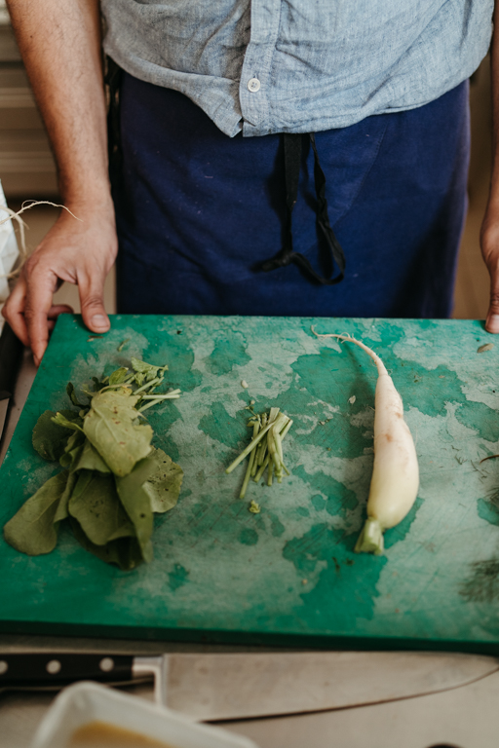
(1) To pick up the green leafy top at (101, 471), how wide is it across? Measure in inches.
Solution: 5.9in
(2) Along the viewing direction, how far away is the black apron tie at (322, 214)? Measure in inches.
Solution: 28.8in
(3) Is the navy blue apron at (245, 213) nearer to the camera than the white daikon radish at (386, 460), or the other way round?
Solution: the white daikon radish
